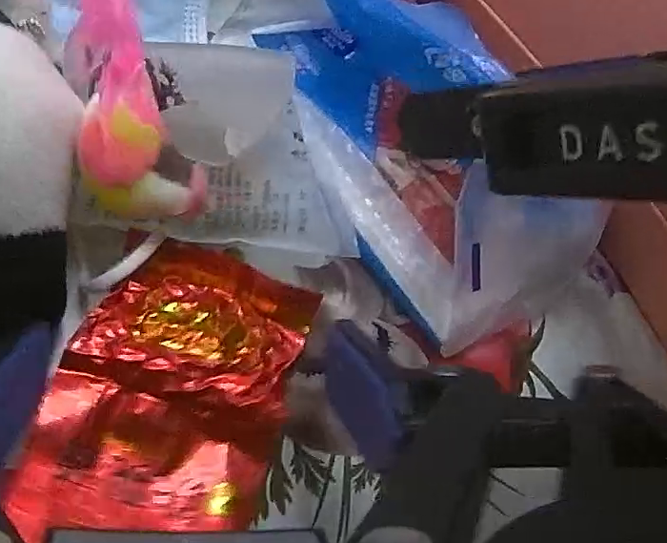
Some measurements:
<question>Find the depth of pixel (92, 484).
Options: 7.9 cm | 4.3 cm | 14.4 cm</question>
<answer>14.4 cm</answer>
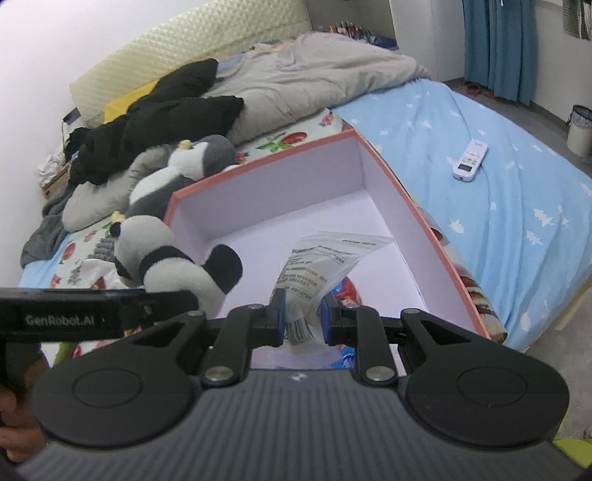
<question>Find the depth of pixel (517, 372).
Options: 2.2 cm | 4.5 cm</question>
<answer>4.5 cm</answer>
